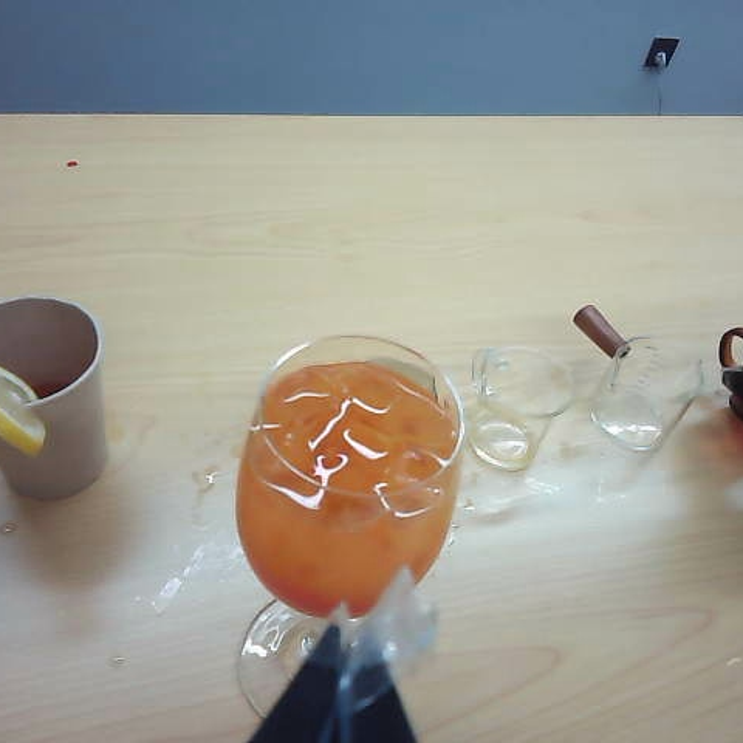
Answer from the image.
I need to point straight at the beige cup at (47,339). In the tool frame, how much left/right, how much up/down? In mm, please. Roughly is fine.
left by 192 millimetres, down by 90 millimetres
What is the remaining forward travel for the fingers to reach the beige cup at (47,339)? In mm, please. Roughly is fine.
276 millimetres
